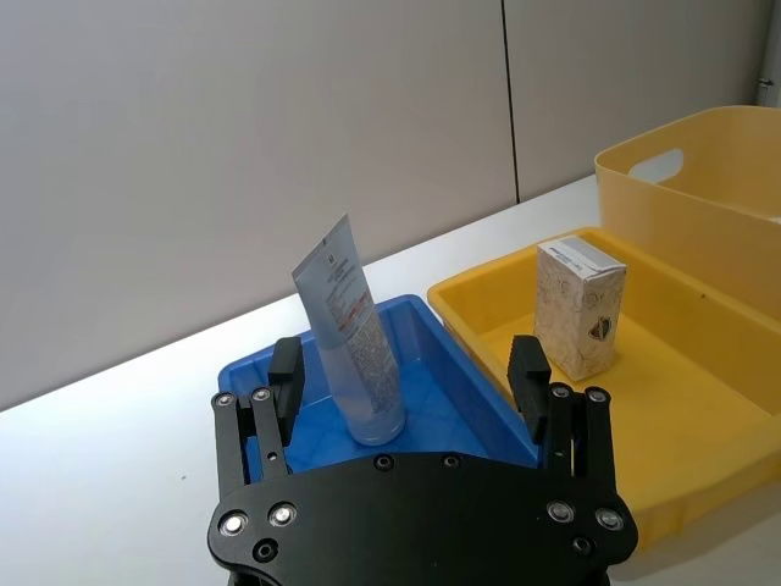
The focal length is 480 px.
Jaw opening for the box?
The breadth of the box is about 7.0 centimeters.
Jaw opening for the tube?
The breadth of the tube is about 4.6 centimeters.
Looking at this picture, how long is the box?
The physical length of the box comes to roughly 11.2 centimeters.
